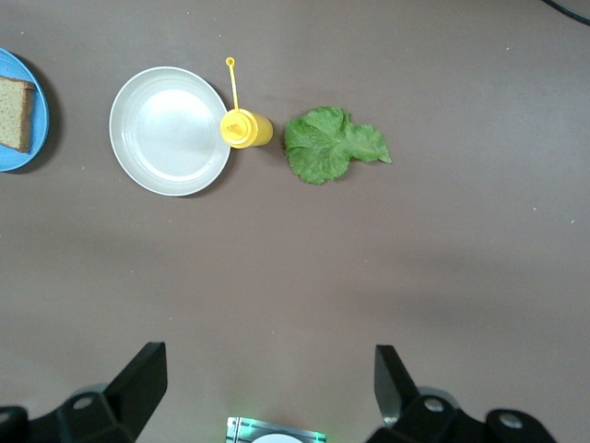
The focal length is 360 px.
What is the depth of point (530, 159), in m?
0.56
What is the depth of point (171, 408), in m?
0.70
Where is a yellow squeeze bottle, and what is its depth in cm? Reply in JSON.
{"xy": [244, 128], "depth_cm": 42.7}
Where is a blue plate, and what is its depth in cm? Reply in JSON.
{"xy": [9, 154], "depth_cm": 59.7}
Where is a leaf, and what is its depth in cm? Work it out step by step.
Position in the image: (323, 140)
Edges: (286, 155), (374, 129)
Span in pixels = sqrt((374 - 286)^2 + (155 - 129)^2) = 92 px
Actual span ≈ 14.3 cm
Depth = focal length * actual span / span in pixels = 360 * 14.3 / 92 = 56.0 cm
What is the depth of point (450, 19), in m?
0.52
